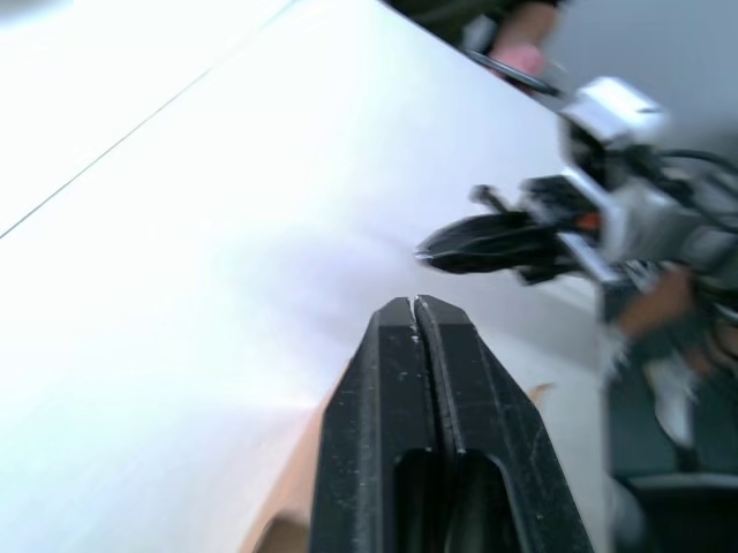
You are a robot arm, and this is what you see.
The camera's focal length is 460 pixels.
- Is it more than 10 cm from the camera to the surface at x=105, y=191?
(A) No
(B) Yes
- (B) Yes
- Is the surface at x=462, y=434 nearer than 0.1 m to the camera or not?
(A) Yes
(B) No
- (A) Yes
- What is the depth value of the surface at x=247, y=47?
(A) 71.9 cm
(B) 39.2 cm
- (B) 39.2 cm
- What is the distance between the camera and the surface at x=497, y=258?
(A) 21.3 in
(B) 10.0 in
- (B) 10.0 in
